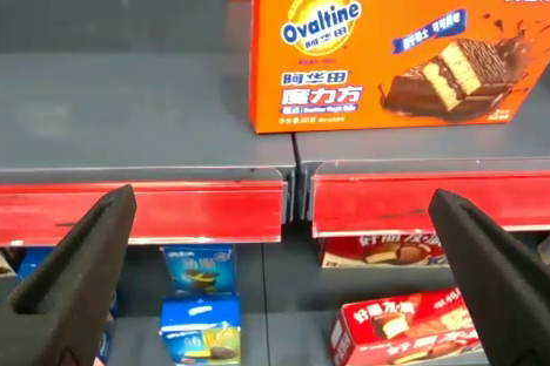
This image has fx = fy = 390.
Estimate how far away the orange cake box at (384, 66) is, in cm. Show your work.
True size: about 17.4 cm
Edges: (252, 66), (545, 66)
Size in pixels = 545 - 252 = 293 px
Distance from the camera = focal length * true size / size in pixels = 390 * 17.4 / 293 = 23.2 cm
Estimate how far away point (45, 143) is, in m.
0.244
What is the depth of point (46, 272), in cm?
8.4
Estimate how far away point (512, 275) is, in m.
0.087
